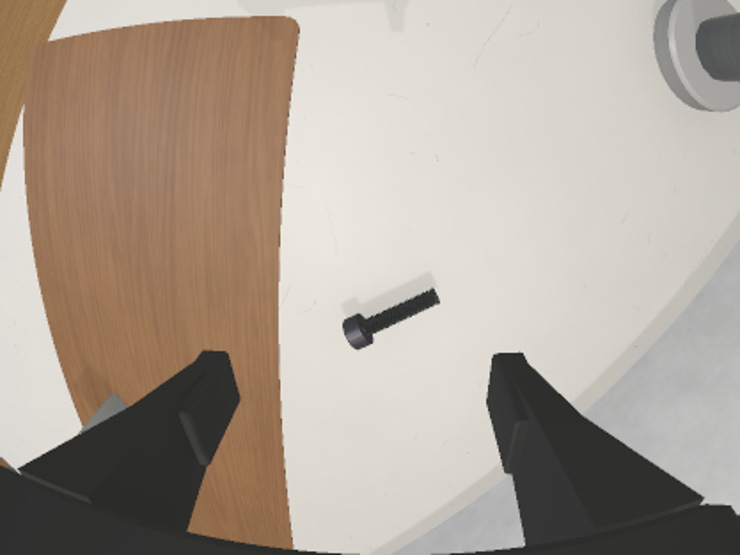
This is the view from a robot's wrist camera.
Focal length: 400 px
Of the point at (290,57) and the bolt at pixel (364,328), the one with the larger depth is the bolt at pixel (364,328).
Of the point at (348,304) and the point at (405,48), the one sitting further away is the point at (348,304).
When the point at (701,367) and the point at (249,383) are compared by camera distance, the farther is the point at (701,367).
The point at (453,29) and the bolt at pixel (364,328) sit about 19.8cm from each other.
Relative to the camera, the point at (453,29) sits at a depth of 20.4cm.
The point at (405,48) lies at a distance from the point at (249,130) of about 10.8cm.
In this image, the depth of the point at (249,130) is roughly 23.5cm.
